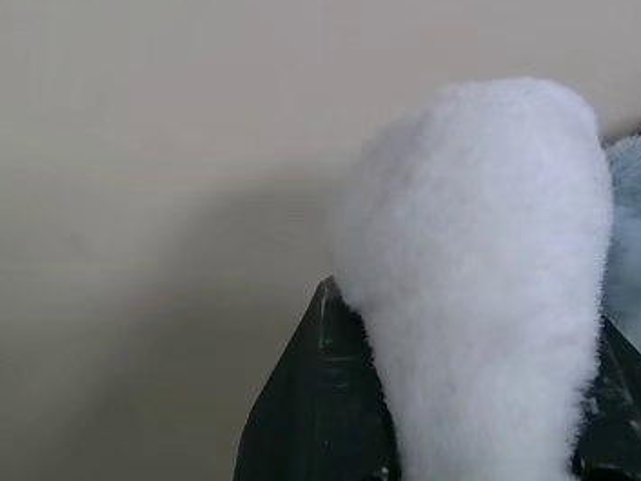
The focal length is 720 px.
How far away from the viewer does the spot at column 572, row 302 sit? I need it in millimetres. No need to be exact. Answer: 66 mm
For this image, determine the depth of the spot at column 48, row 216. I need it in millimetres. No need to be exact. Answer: 133 mm
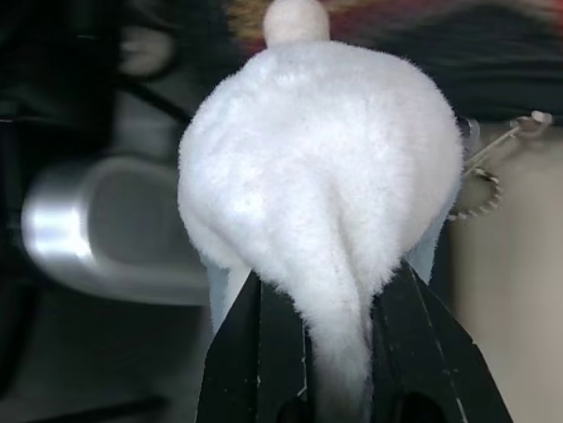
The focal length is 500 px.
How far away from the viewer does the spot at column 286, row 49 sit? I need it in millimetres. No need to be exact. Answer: 87 mm
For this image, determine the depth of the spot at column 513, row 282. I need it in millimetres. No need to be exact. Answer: 158 mm
